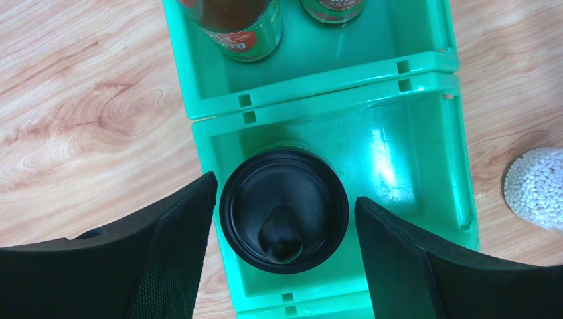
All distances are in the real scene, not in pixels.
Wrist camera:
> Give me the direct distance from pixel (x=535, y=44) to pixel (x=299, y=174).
They're about 24 cm apart.
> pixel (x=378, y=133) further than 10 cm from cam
yes
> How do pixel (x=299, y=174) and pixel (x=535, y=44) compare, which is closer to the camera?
The closer one is pixel (x=299, y=174).
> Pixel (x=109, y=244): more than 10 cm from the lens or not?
no
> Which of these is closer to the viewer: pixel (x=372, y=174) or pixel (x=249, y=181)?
Pixel (x=249, y=181) is nearer.
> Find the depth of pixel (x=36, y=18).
I'd estimate 24 cm.
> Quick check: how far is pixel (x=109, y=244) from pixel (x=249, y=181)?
~7 cm
